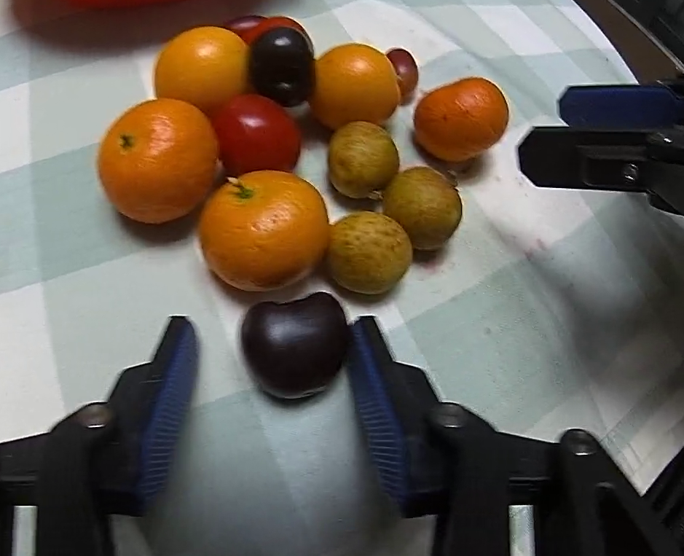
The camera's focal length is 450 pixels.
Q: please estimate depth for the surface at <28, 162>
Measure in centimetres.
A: approximately 13.8 cm
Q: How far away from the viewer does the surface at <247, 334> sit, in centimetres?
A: approximately 11.6 cm
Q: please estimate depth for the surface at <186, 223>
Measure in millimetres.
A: approximately 142 mm
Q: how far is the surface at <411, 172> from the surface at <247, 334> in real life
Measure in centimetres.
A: approximately 7.4 cm
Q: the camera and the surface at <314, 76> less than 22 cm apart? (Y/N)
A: Y
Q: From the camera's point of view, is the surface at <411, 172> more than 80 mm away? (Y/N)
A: Y
